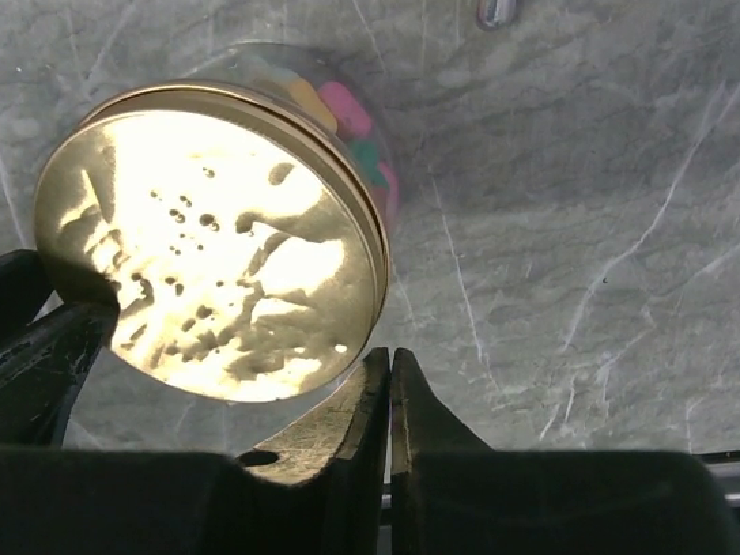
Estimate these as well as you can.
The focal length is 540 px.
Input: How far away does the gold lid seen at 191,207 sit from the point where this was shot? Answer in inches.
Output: 4.5
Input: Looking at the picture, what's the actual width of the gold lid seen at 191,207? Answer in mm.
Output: 78
